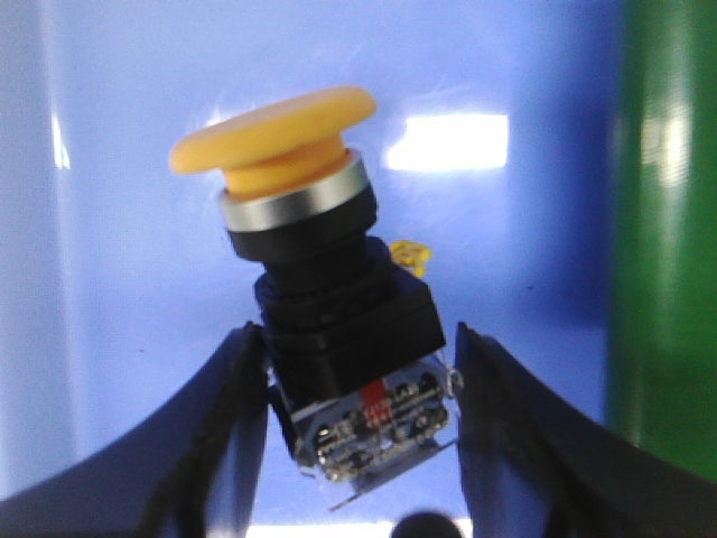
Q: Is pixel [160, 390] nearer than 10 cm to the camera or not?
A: no
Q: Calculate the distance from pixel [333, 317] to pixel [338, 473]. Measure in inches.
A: 1.4
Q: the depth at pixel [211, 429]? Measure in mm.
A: 81
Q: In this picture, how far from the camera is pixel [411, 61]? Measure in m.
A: 0.185
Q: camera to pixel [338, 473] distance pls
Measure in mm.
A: 116
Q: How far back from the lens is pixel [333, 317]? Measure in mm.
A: 106
